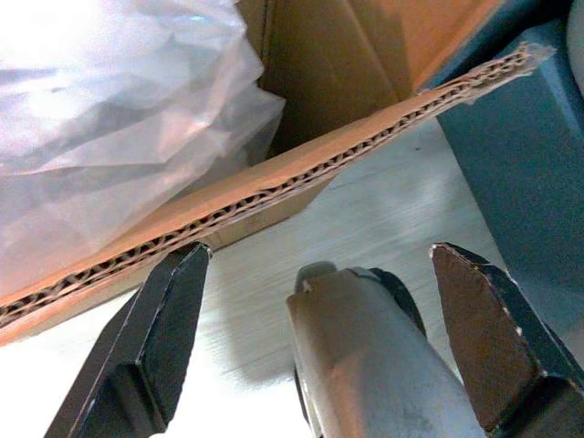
- Check if pixel (383,408) is closer to camera than pixel (135,415). Return a boolean.
= False
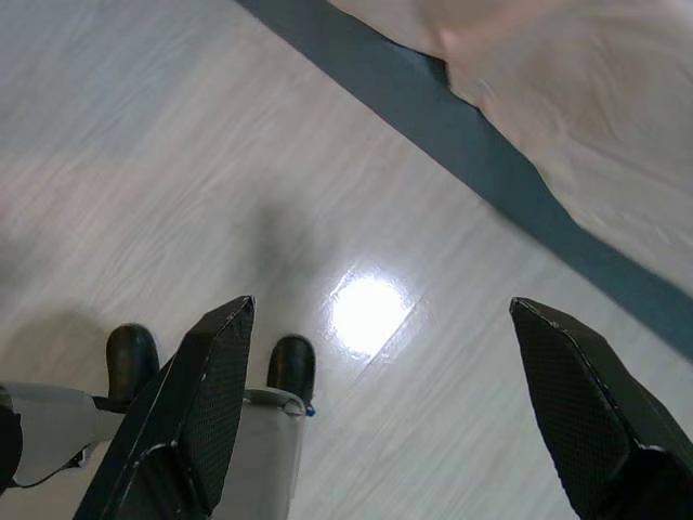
- Check if pixel (313,238) is closer to camera than pixel (559,62). Return a boolean.
= False
